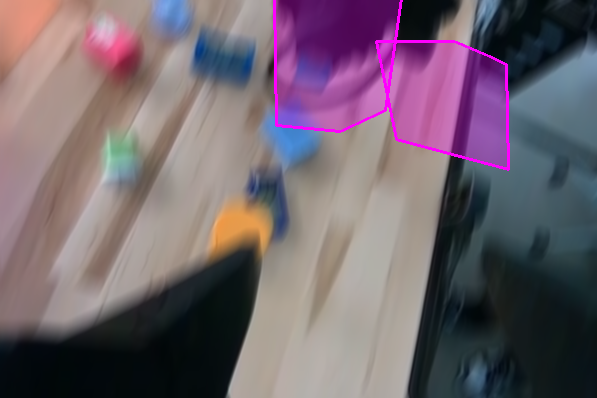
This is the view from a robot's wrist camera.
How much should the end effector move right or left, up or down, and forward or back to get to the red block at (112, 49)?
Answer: Move the gripper 222 mm left, 70 mm up and 278 mm forward.
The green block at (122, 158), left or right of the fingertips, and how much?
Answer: Should be 202 mm left.
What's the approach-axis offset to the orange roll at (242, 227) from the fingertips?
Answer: Roughly 158 mm ahead of the tips.
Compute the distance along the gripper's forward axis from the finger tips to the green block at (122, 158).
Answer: Estimated 224 mm.
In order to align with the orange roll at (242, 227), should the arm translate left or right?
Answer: Left, no doubt.
